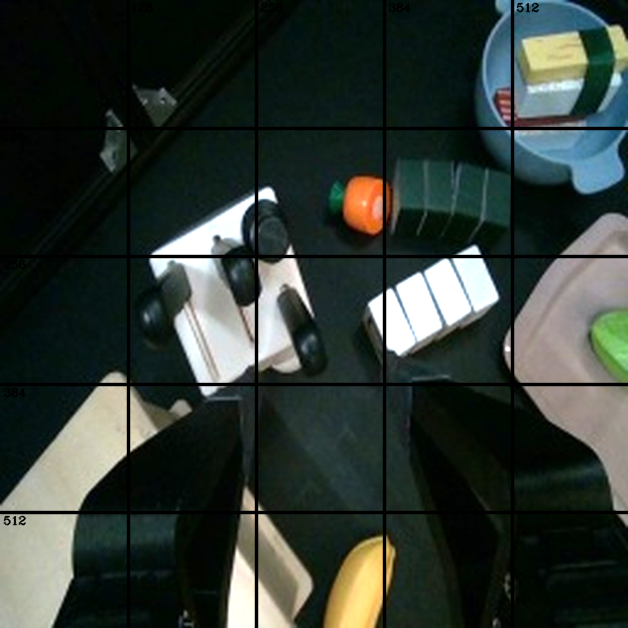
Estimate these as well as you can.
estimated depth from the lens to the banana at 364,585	25.1 cm
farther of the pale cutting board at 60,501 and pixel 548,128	pixel 548,128
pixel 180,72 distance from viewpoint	33.9 cm
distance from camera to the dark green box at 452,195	30.3 cm
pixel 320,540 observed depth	28.4 cm
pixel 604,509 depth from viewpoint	7.2 cm
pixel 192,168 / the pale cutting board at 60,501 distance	23.9 cm
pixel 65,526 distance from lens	18.7 cm
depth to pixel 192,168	35.4 cm
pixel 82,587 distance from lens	6.8 cm
